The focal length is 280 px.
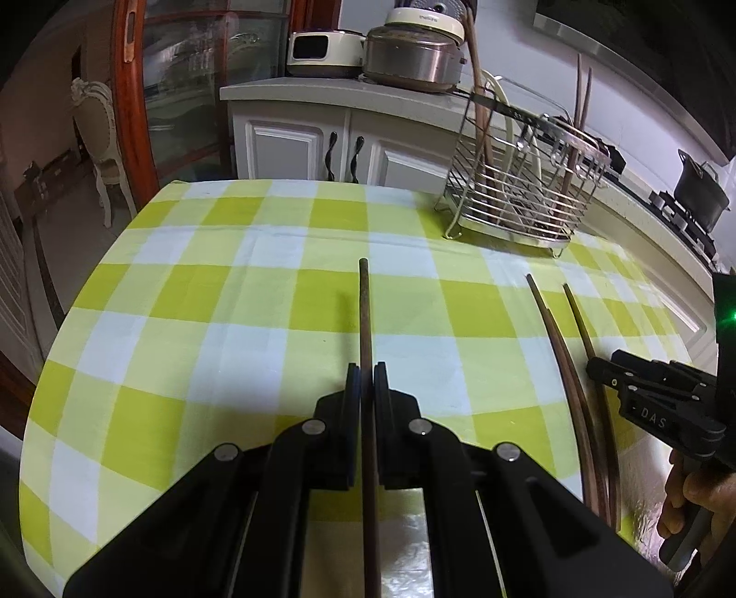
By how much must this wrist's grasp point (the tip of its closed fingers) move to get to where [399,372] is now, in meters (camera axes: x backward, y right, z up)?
(-0.038, 0.020, -0.008)

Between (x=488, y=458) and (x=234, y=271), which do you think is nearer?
(x=488, y=458)

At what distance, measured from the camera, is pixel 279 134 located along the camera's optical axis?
0.60m

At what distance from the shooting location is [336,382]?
16.0 cm

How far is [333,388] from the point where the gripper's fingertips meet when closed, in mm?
35

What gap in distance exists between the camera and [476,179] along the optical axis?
0.736 feet

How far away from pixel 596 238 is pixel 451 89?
61.4 centimetres

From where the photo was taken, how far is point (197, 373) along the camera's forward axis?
147 millimetres

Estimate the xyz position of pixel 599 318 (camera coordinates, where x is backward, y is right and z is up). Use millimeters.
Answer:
(-232, 252, -17)

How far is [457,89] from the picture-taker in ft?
2.28

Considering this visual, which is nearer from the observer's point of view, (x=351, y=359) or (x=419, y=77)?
(x=351, y=359)

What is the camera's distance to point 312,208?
27.6cm

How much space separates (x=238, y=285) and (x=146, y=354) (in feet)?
0.29

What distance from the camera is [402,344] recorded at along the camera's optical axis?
7.20 inches

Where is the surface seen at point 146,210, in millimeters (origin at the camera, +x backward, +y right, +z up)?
(-253, -267, 111)

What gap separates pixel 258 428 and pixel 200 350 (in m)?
0.07

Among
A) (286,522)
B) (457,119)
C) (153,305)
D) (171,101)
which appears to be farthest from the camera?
(171,101)

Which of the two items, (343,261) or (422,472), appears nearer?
(422,472)

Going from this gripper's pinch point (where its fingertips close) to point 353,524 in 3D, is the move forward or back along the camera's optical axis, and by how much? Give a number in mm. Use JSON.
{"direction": "back", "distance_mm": 24}

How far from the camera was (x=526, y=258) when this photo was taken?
10.84 inches

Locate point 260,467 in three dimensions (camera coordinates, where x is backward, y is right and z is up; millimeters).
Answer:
(-64, -29, -44)

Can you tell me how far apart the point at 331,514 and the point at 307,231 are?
0.730 ft

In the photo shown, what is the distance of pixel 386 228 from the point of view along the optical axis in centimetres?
26.8

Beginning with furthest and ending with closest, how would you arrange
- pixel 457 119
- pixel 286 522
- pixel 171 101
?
1. pixel 171 101
2. pixel 457 119
3. pixel 286 522

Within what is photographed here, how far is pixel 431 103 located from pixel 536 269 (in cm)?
36.6

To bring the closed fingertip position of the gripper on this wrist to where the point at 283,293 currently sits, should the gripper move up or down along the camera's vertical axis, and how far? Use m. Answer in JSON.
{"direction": "up", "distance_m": 0.042}

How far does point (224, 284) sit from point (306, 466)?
0.17 m
